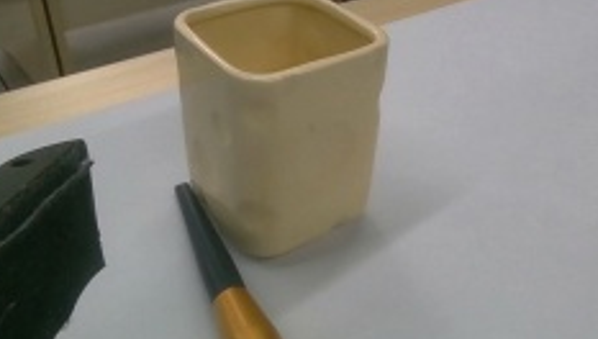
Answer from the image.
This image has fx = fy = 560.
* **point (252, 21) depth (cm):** 28.7
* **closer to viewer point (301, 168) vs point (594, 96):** point (301, 168)
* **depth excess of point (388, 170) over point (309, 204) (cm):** 7.6
